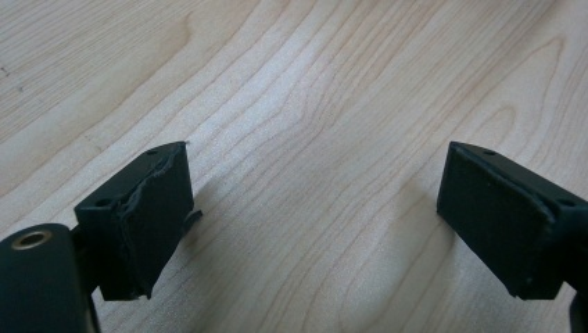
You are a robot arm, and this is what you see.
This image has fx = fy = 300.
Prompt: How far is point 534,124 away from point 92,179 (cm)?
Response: Straight line: 16.3 cm.

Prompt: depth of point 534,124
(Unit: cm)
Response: 11.3 cm from the camera.

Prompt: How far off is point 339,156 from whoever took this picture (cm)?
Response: Roughly 10.8 cm from the viewpoint.

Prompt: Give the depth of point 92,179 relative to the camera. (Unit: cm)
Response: Looks like 10.3 cm.

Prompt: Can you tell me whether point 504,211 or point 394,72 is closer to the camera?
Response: Point 504,211.

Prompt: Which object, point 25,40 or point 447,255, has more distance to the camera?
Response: The farther one is point 25,40.

